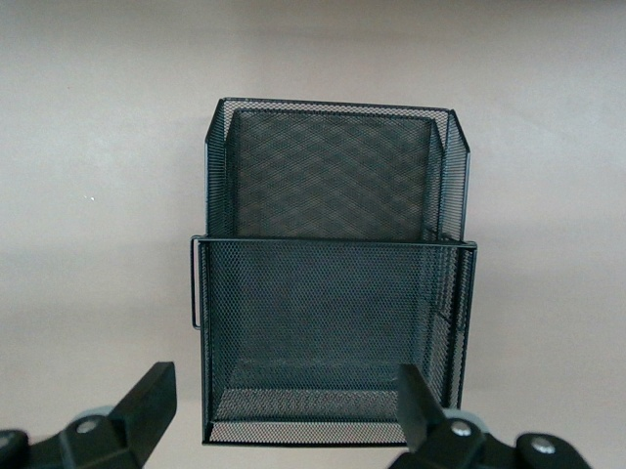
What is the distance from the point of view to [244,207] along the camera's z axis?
47.3cm

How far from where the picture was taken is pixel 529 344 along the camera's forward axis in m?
0.514

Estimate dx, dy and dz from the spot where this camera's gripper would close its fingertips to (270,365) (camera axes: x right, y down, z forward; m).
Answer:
(-0.047, 0.108, 0.323)

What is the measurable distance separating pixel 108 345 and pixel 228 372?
178 millimetres

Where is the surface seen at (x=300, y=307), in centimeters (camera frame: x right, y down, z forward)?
(-1.9, 9.0, 48.1)

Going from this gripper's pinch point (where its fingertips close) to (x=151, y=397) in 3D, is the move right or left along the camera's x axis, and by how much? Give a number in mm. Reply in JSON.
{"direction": "left", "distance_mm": 45}

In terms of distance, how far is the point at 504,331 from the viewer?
20.09 inches

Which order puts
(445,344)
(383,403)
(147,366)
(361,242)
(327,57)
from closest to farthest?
1. (361,242)
2. (445,344)
3. (383,403)
4. (327,57)
5. (147,366)

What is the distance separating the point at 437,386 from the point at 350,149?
289 millimetres

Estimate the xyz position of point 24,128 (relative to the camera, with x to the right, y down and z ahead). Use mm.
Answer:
(-349, -130, 451)

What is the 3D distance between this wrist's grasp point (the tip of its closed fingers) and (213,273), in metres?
0.213

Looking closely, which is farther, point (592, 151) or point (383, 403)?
point (592, 151)

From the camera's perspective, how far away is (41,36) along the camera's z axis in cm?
43.7

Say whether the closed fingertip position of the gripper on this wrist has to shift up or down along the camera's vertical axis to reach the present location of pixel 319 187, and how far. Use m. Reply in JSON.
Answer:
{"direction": "up", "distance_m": 0.121}

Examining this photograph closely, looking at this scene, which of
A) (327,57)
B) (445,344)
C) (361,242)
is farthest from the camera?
(327,57)

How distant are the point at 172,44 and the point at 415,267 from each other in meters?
0.399

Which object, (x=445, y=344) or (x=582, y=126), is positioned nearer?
(x=445, y=344)

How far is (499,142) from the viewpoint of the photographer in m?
0.472

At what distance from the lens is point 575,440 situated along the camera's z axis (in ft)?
1.764

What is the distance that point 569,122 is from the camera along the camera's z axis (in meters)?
0.471

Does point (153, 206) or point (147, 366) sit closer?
point (153, 206)

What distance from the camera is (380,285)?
1.584 feet

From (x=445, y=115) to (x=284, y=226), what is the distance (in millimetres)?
227

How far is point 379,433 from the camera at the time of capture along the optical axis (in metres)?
0.373

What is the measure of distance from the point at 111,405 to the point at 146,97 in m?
0.408

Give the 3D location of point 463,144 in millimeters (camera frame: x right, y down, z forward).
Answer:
(140, -88, 358)

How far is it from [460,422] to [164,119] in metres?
0.456
